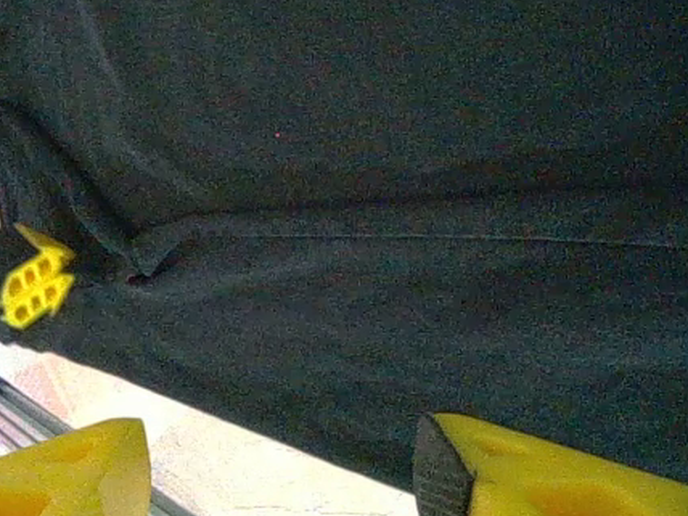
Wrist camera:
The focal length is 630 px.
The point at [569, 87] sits 0.183 m from the camera.
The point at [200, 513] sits 0.428 m from the camera.
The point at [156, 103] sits 0.314 m from the camera.
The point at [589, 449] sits 0.217 m from the camera.
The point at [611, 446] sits 0.212 m from the camera.
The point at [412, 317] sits 0.248 m from the camera.
